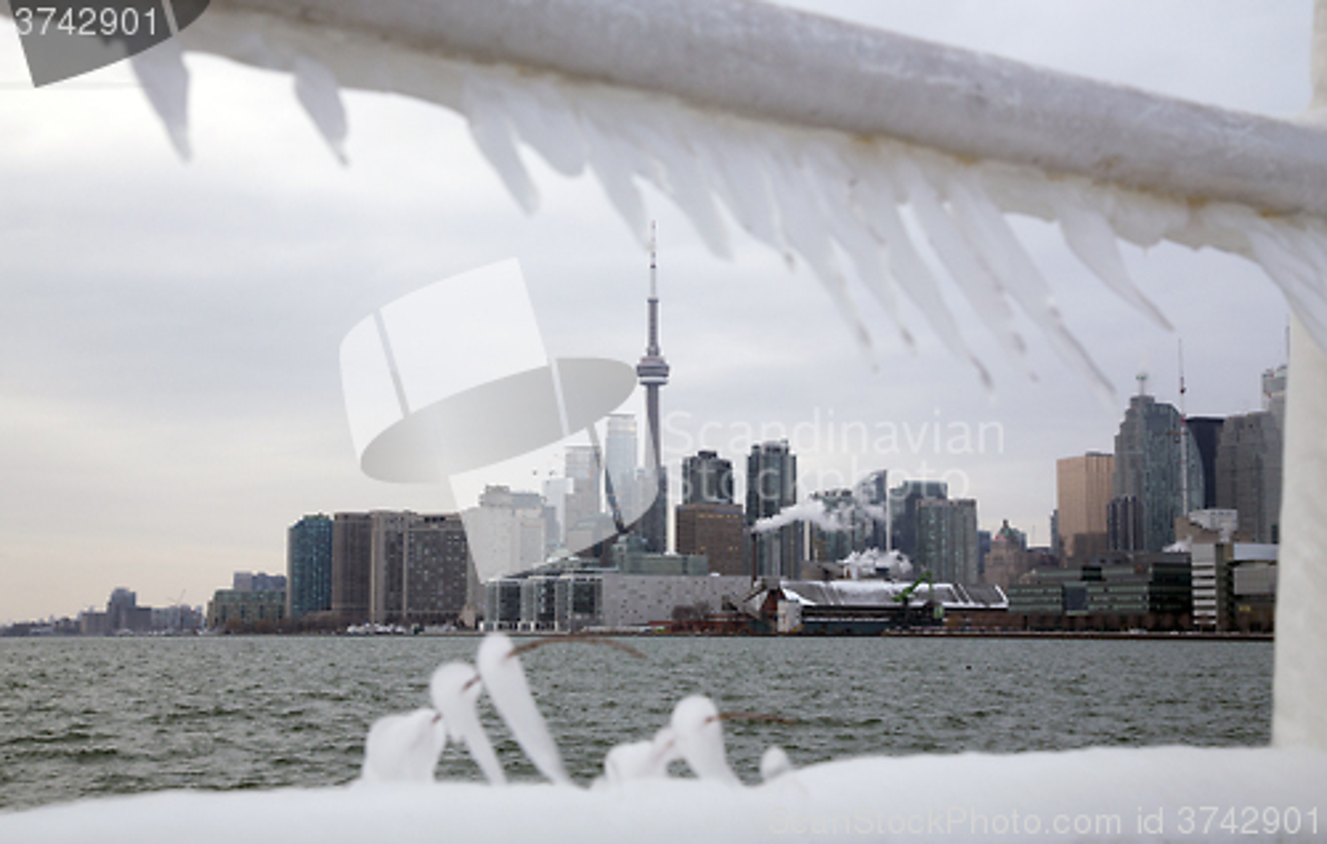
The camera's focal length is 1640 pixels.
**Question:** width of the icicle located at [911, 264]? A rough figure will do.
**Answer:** About 2 centimeters across.

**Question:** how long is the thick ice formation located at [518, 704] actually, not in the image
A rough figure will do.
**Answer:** Looks like 11 centimeters.

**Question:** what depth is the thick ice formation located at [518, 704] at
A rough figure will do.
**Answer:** It's 107 centimeters away.

